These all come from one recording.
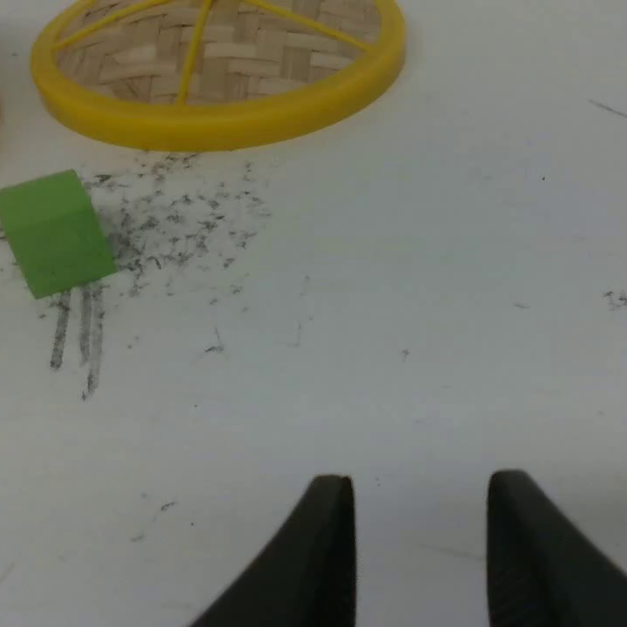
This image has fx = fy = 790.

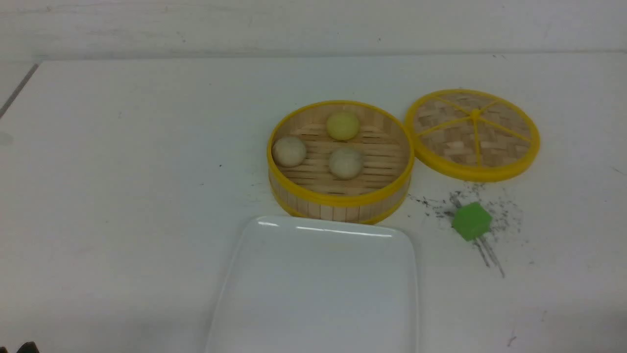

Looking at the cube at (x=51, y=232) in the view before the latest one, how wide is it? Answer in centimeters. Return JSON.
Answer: {"estimate_cm": 3.1}
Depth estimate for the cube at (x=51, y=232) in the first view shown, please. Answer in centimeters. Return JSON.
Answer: {"estimate_cm": 27.8}
